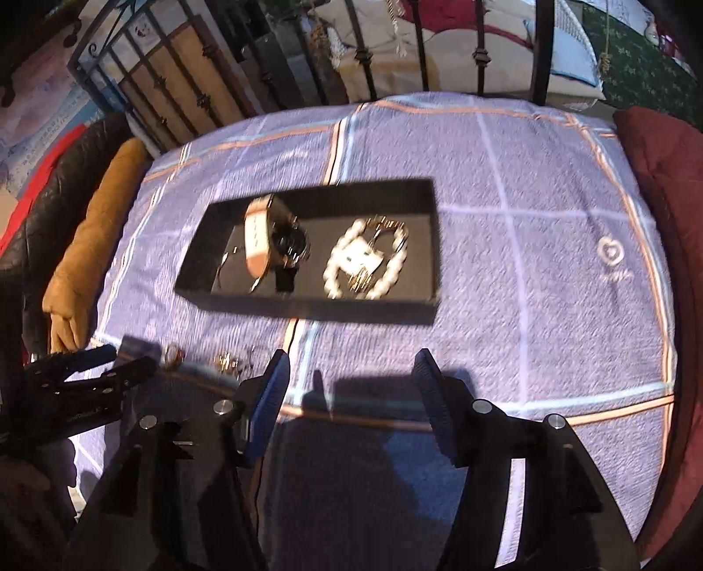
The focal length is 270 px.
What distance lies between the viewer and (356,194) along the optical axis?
0.198 m

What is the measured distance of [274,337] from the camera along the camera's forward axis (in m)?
0.195

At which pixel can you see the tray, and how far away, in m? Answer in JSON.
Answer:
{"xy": [307, 307], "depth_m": 0.167}

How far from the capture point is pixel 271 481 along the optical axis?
0.461ft

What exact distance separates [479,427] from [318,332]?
138mm

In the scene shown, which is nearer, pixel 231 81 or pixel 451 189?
pixel 451 189

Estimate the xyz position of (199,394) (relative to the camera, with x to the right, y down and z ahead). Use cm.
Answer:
(-12.2, 8.9, 18.1)

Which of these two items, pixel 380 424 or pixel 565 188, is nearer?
pixel 380 424

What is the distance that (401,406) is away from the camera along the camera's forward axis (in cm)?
15.2

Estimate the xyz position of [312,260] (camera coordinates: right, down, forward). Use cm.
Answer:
(-3.0, -1.9, 21.4)

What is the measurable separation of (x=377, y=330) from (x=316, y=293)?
0.181ft

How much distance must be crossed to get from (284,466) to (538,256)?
0.237 metres

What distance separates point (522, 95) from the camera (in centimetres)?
63.9

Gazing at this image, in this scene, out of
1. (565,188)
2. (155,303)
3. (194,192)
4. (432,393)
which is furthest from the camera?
(194,192)

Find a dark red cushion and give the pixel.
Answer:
[660,219]

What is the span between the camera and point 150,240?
11.32 inches

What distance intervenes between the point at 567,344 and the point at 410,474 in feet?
0.442

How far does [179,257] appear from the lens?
25.1 cm

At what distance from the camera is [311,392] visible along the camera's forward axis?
17.0cm
